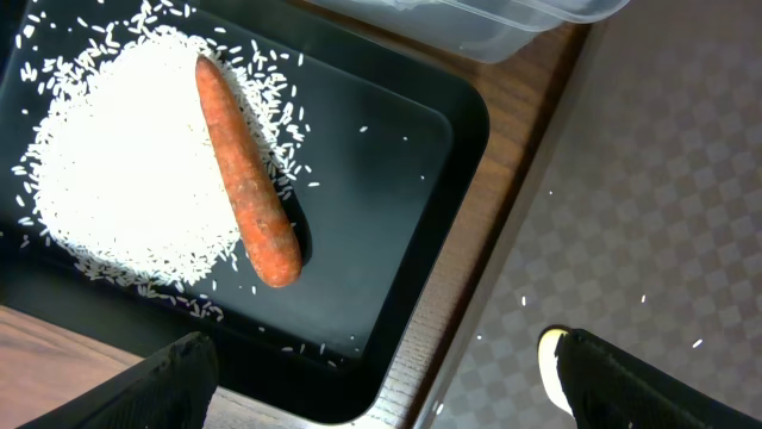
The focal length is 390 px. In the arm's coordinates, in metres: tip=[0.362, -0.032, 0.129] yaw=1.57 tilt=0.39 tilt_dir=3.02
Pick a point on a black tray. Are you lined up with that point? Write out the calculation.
Black tray: at (379, 209)
Going straight down, the gripper lands at: (371, 257)
Error right in the picture ≈ 0.004 m
Error up in the picture ≈ 0.029 m
Picture right, in the arm's axes = (cos(yaw), sin(yaw)) = (cos(1.57), sin(1.57)) = (0.001, 1.000)
Picture up, in the arm's axes = (-sin(yaw), cos(yaw)) = (-1.000, 0.001)
Move = error right × picture right + error up × picture up = 0.004 × (0.001, 1.000) + 0.029 × (-1.000, 0.001) = (-0.029, 0.004) m
Goal = tip + move = (0.362, -0.032) + (-0.029, 0.004) = (0.333, -0.028) m
Distance to move = √((-0.029)² + 0.004²) = 0.029 m
Lined up (within 0.02 m)? 0.029 ≥ 0.02, so no
